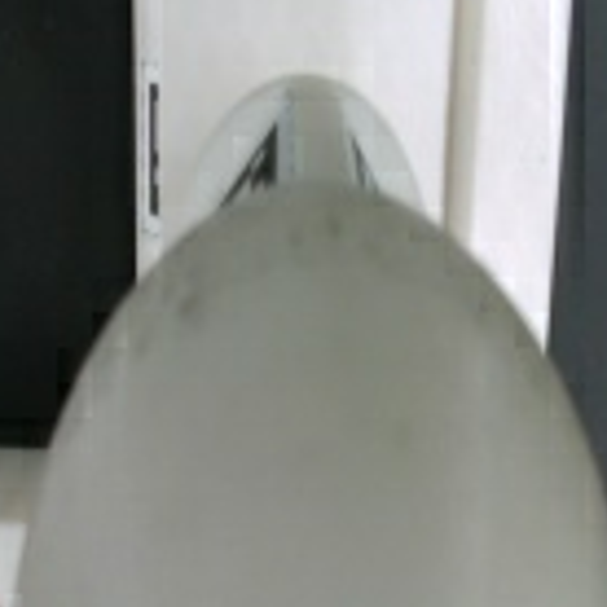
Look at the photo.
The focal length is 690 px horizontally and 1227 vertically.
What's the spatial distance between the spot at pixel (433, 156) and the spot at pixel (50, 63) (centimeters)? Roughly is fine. Just about 11 centimeters.
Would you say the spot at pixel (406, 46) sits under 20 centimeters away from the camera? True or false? True
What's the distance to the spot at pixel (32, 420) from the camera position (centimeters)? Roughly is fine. Around 20 centimeters.
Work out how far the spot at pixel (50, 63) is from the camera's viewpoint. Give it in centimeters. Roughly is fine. It's about 19 centimeters away.
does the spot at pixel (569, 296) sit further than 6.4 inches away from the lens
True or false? True
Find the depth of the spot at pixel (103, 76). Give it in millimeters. Somewhere near 190 millimeters.
